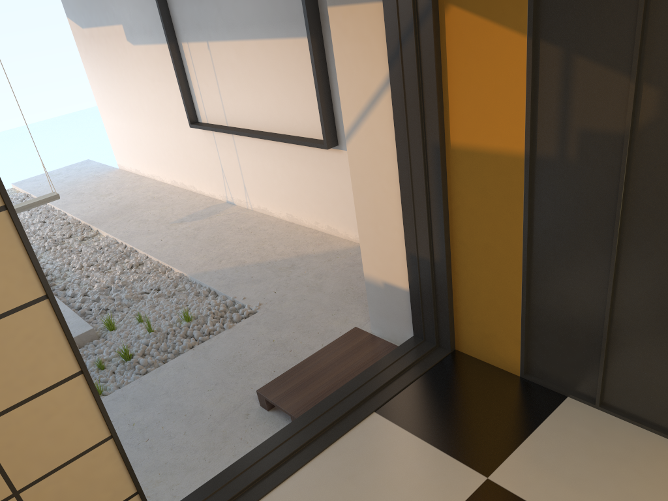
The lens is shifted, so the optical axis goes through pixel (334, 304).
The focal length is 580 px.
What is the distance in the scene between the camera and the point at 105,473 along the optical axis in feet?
6.10

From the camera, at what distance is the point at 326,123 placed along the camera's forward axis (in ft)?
13.0

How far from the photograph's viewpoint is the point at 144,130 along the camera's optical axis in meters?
6.41

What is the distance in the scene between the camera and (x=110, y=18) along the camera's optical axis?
5822 mm

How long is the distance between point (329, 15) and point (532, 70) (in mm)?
1004

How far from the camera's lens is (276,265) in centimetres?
432

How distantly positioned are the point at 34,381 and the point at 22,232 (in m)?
0.43

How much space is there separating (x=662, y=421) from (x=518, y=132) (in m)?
1.23

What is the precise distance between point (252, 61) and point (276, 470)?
327cm

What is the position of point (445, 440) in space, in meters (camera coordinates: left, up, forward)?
(-0.46, -0.56, 2.36)

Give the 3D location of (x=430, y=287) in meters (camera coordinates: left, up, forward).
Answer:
(-0.46, 0.08, 2.73)

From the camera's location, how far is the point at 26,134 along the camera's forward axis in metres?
14.7

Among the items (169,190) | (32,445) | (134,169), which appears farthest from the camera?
(134,169)

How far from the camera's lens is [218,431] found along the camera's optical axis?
281cm

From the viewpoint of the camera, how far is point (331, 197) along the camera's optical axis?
444 cm

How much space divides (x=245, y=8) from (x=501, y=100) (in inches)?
110

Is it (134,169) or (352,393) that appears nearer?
(352,393)

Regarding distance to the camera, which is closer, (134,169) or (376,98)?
(376,98)

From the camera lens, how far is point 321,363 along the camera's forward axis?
9.82ft

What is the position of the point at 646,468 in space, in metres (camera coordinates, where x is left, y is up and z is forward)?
(-1.13, -0.60, 2.09)

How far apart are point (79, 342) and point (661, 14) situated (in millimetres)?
3495

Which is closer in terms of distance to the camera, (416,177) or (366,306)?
(416,177)

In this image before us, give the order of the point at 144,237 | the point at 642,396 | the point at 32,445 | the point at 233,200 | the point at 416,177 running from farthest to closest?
the point at 233,200 > the point at 144,237 > the point at 416,177 > the point at 642,396 > the point at 32,445
